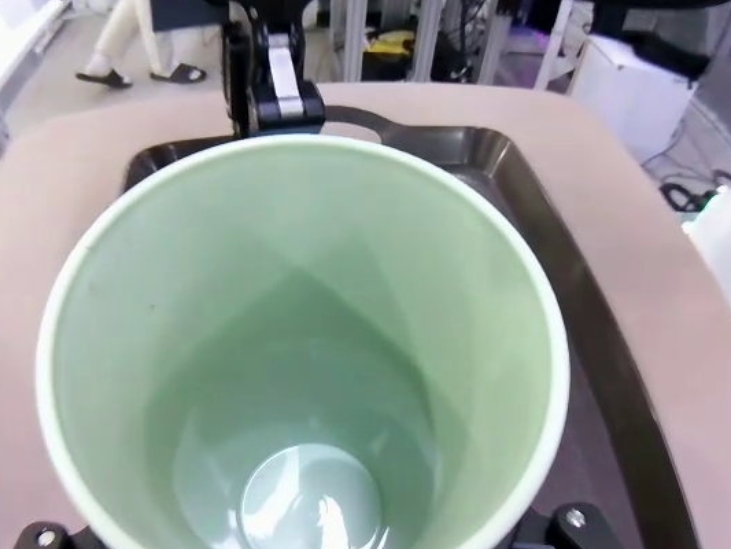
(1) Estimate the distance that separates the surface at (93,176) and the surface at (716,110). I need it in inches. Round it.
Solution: It's about 134 inches.
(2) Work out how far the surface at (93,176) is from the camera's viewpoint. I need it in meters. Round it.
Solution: I'd estimate 0.35 meters.
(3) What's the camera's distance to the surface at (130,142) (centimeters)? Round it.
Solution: Around 38 centimeters.
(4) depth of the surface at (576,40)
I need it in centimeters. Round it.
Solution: Depth: 218 centimeters.
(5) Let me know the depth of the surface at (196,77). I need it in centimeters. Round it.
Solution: Roughly 205 centimeters.
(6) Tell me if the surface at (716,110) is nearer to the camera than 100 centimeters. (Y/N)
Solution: N
